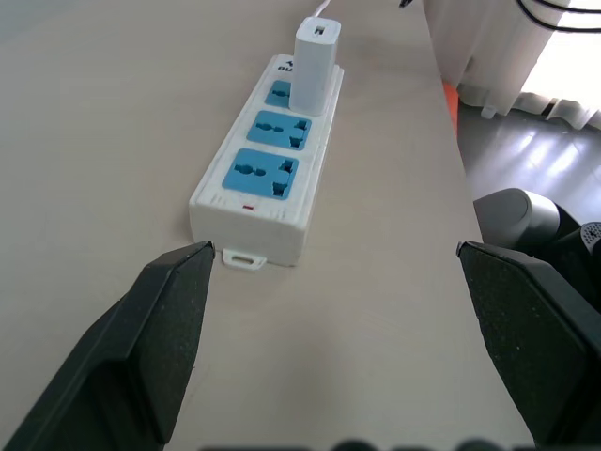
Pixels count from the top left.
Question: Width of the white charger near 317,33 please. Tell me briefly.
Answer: About 2.3 cm, judging by the image.

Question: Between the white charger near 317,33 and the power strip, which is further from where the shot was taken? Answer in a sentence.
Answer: The white charger is further away.

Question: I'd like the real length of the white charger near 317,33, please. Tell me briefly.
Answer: Roughly 5.6 cm at its longest.

